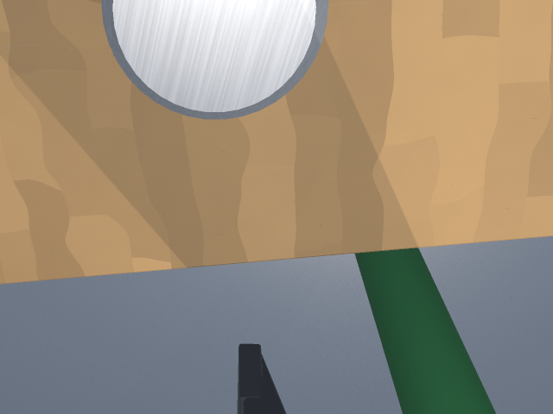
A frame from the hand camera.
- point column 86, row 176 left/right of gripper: left
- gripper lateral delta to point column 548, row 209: right by 21 centimetres
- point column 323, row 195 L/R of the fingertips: right
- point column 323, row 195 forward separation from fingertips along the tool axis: 20 centimetres
